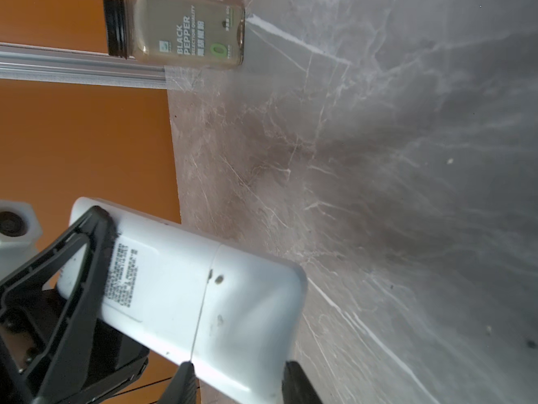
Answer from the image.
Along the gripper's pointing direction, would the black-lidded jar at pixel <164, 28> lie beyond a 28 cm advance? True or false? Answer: False
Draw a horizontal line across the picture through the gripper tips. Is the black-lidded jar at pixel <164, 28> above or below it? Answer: Above
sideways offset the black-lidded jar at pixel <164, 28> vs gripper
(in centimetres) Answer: 5.2 left
